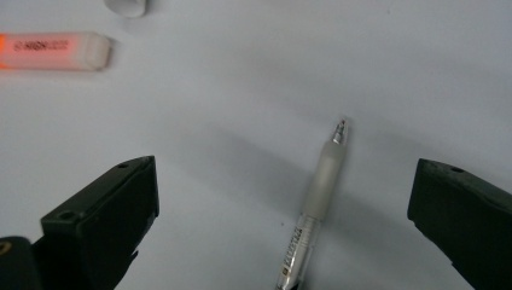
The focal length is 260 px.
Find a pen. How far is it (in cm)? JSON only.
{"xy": [316, 202], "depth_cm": 13.1}
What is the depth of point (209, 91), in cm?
16.1
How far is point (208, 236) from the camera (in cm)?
14.3
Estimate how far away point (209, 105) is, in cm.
15.9
